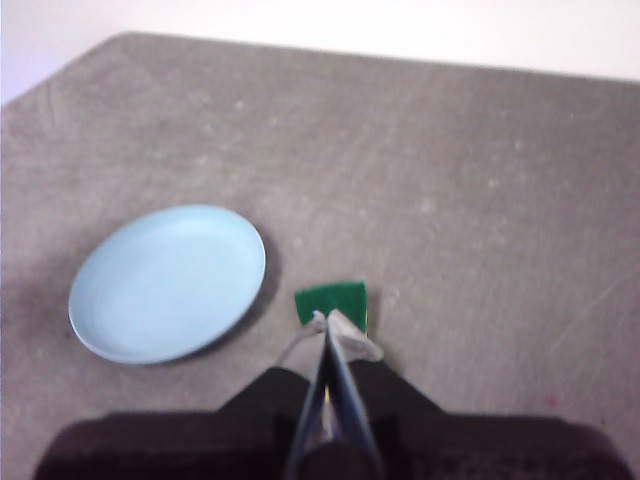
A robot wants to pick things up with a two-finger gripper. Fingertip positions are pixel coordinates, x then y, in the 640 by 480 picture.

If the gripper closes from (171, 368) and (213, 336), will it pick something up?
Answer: No

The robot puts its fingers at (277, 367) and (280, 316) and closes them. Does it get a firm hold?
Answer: No

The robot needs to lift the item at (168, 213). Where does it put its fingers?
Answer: [[130, 383], [143, 331]]

